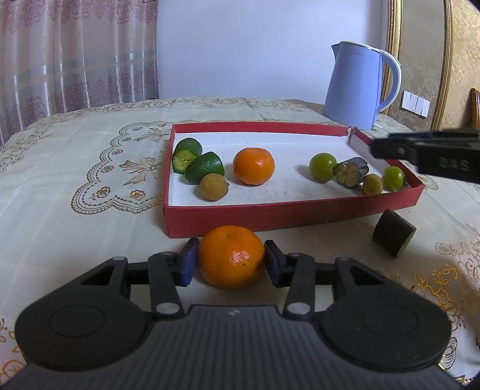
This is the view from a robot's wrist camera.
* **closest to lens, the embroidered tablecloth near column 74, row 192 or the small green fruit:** the embroidered tablecloth
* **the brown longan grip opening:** 3 centimetres
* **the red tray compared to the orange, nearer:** the orange
